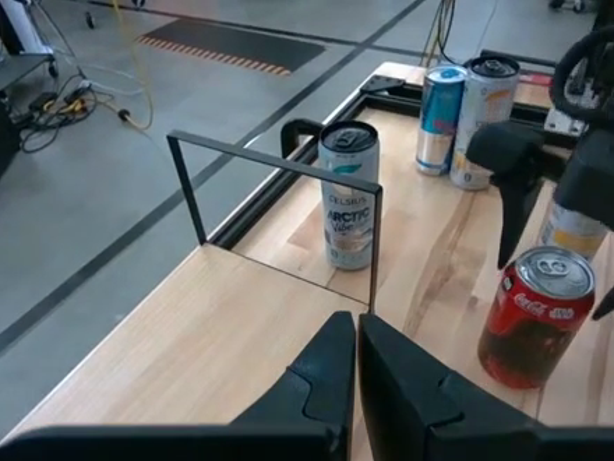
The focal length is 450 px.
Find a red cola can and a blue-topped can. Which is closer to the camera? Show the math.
Red cola can: pixel (543, 302), depth ~ 31.6 cm
Blue-topped can: pixel (444, 78), depth ~ 53.4 cm
Comparison: 31.6 < 53.4
Closer to the camera: red cola can
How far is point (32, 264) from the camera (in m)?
1.762
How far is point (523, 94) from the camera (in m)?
0.741
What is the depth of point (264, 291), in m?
0.437
